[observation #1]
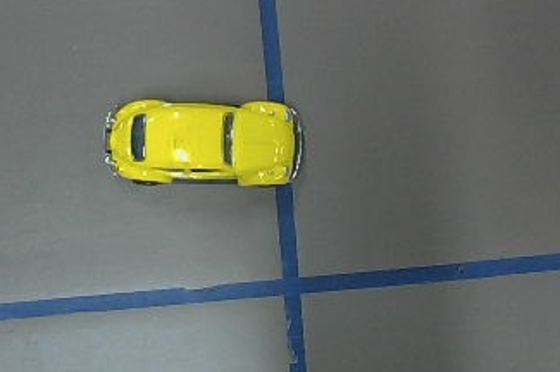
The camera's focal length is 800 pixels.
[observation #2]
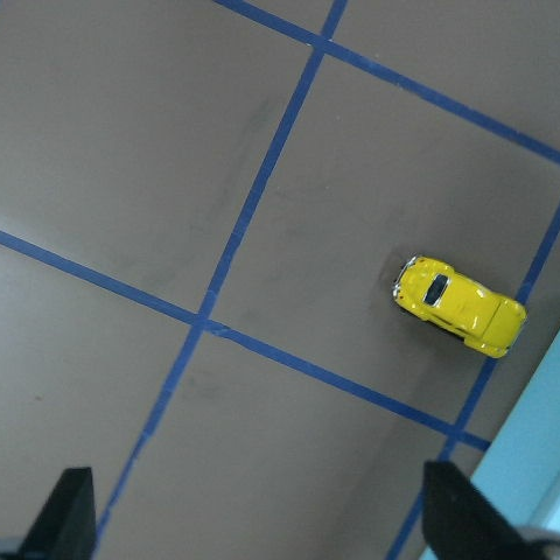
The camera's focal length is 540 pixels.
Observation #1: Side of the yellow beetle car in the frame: left.
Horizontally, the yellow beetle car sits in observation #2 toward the right.
